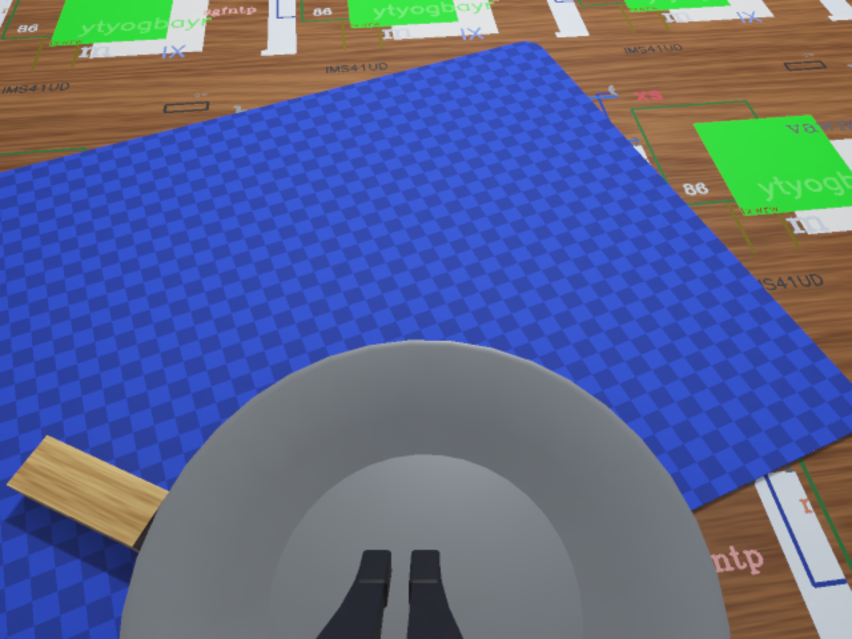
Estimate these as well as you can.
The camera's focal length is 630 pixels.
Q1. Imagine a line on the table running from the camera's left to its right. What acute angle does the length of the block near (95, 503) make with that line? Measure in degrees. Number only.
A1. 23

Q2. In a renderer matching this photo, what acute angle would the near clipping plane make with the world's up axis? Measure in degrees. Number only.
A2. 56

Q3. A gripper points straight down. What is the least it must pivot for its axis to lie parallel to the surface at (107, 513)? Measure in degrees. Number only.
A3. 90

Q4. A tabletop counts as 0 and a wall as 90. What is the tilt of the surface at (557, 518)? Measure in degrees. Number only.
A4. 23

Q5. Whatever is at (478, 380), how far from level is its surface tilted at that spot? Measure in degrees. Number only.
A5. 29

